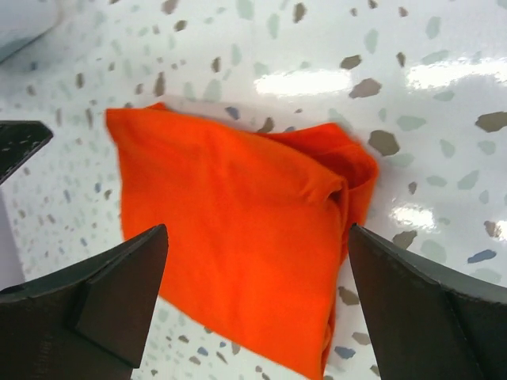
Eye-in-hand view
how much to nudge the hand left or right for the shirt at pixel [238, 214]
Roughly is fine. -> 16 mm left.
How far is the shirt at pixel [238, 214] from me, looking through this camera? Roughly is fine. -> 253 mm.
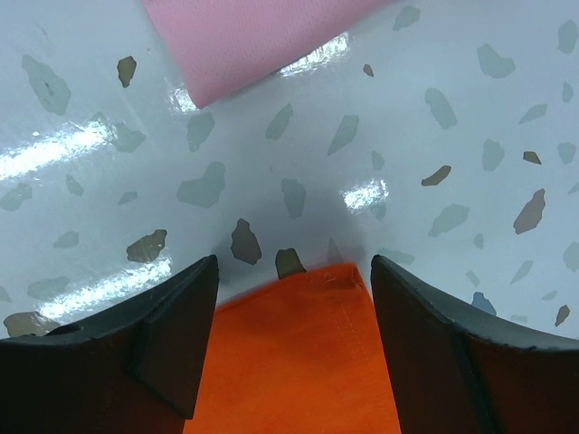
How far is the orange-red t-shirt at pixel [298, 371] from me, looking through this camera? Roughly is fine. -> 175 mm.
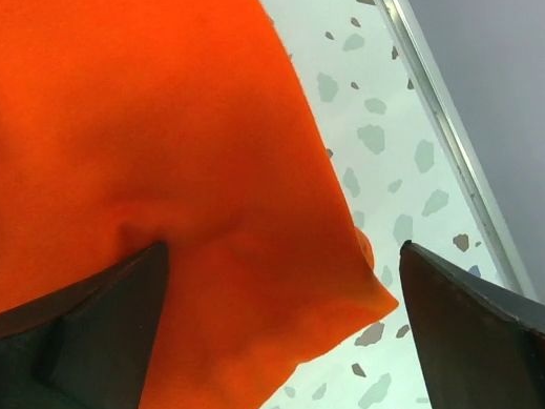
How far is the metal rail at pixel [435, 103] from me, looking through this camera? Roughly is fine. -> 256 mm.
